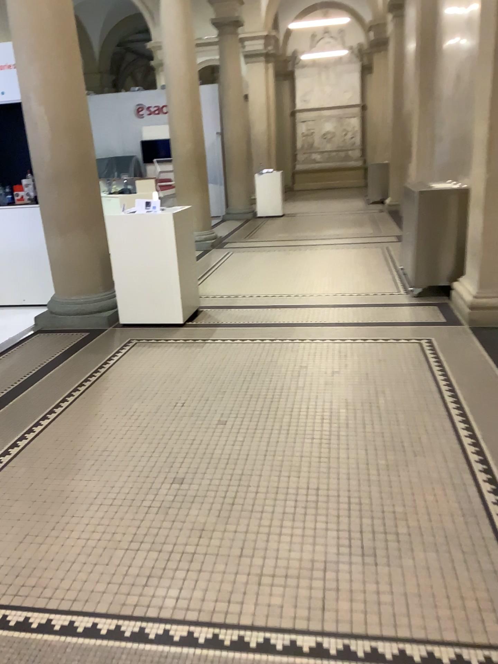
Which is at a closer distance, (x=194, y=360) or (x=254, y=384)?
(x=254, y=384)

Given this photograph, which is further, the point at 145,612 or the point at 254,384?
the point at 254,384

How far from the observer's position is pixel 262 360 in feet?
13.1

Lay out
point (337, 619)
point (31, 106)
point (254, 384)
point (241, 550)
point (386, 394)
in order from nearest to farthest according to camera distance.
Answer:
point (337, 619)
point (241, 550)
point (386, 394)
point (254, 384)
point (31, 106)

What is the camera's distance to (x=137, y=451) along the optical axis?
2.84 m

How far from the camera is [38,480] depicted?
8.61ft

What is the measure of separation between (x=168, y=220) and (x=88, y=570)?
127 inches

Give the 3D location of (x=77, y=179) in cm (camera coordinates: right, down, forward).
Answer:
(-149, -128, 482)

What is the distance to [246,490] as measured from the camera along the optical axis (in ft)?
8.03

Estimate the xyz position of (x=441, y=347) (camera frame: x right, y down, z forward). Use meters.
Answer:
(1.42, 0.17, 4.02)

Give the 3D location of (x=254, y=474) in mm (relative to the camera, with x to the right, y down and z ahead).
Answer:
(30, 701, 2566)

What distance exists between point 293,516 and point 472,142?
348 centimetres

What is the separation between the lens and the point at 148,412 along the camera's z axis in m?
3.28

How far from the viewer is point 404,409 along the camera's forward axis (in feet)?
10.2

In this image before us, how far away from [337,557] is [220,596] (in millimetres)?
448

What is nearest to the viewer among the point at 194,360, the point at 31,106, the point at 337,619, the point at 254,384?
the point at 337,619

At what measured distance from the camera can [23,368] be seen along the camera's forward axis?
413 centimetres

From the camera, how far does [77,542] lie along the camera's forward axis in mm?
2172

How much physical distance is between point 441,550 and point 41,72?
4484mm

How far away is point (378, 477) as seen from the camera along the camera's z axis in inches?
97.6

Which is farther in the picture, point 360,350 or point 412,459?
point 360,350

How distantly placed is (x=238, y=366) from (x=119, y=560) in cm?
200

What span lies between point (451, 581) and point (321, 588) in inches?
17.3
